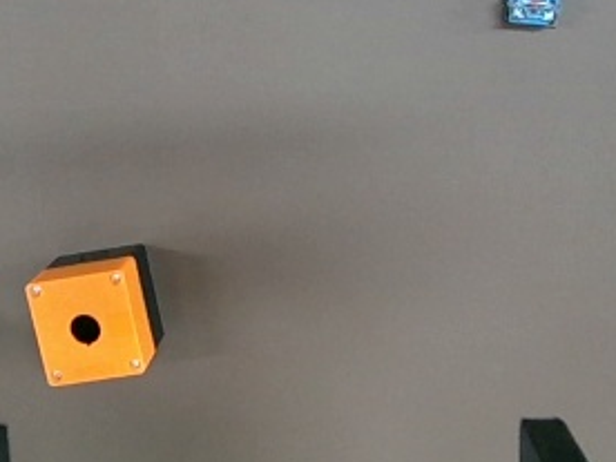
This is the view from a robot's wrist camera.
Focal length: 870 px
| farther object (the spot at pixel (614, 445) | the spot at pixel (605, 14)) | The spot at pixel (614, 445) |
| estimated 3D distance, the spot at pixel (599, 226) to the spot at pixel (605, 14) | 16 cm |
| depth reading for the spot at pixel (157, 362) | 69 cm |
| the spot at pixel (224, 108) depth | 63 cm |
